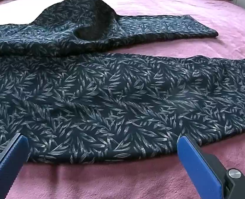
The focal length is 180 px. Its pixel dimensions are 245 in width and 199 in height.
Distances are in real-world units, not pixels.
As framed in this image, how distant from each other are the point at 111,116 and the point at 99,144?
0.042m

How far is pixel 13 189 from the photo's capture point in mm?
147

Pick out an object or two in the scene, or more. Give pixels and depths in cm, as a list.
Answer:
- pants (91, 94): 24.3 cm

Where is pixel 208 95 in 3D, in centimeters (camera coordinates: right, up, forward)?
(12.9, 0.3, 25.2)

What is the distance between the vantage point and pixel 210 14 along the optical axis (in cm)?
59.4

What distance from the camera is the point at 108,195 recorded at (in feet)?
0.519

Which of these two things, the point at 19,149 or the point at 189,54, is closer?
the point at 19,149

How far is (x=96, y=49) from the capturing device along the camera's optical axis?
1.058ft

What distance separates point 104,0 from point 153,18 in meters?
0.273

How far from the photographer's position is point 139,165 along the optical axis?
0.603ft

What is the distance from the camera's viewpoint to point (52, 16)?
0.380m

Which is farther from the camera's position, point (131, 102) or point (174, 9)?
point (174, 9)

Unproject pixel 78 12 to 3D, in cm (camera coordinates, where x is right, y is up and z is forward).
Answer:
(-9.8, 19.7, 37.4)

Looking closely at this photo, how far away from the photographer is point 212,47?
0.371 meters

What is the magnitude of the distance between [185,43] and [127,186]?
0.317m

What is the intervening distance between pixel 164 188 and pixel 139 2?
650 millimetres

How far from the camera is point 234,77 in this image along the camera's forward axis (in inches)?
11.19

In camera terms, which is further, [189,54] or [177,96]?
[189,54]
